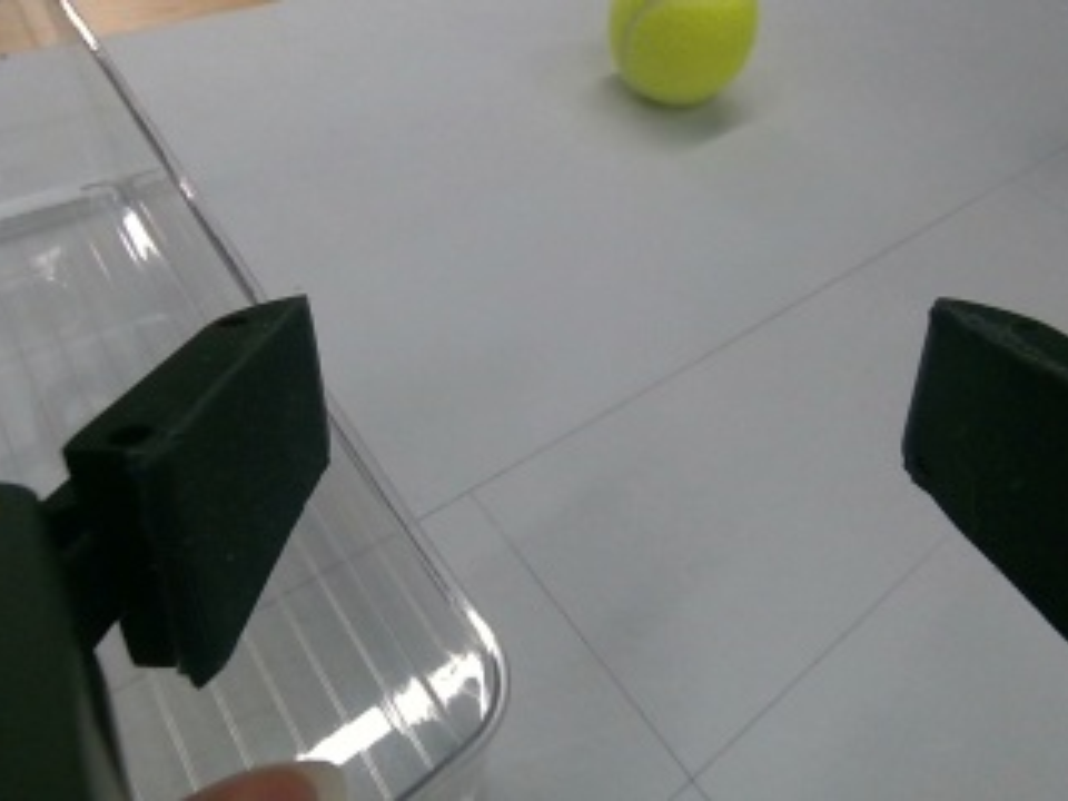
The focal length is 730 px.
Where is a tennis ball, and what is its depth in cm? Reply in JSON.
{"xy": [682, 41], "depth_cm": 30.4}
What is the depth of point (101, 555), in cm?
6.8
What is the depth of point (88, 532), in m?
0.067
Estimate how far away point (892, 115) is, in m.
0.366
